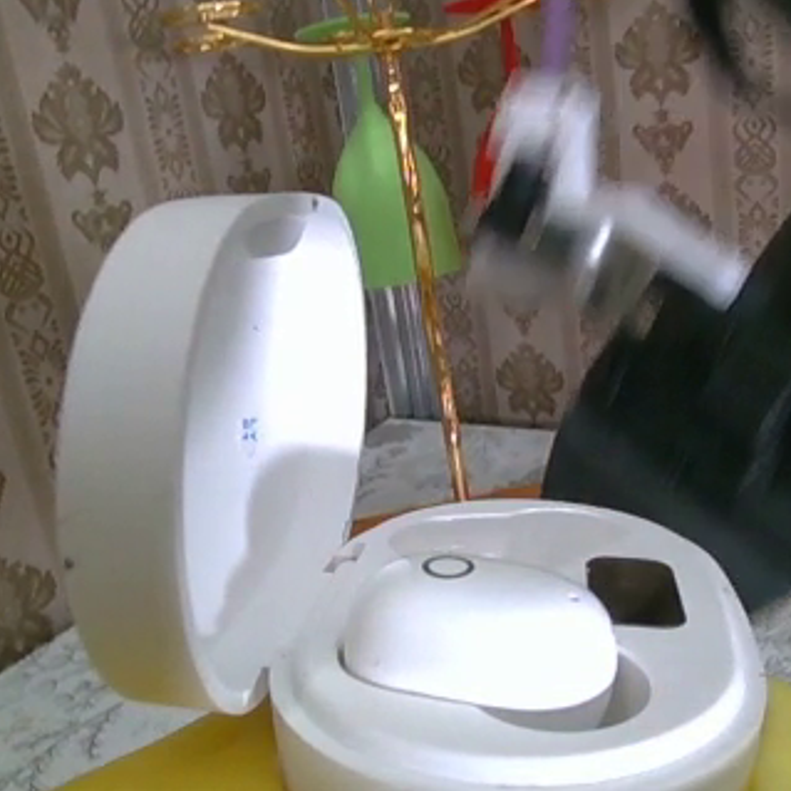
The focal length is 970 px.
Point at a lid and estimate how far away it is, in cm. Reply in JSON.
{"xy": [216, 455], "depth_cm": 8.1}
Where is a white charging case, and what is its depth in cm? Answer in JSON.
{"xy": [526, 787], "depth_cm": 6.0}
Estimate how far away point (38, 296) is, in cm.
58.9
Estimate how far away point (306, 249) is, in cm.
9.4
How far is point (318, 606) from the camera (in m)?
0.077
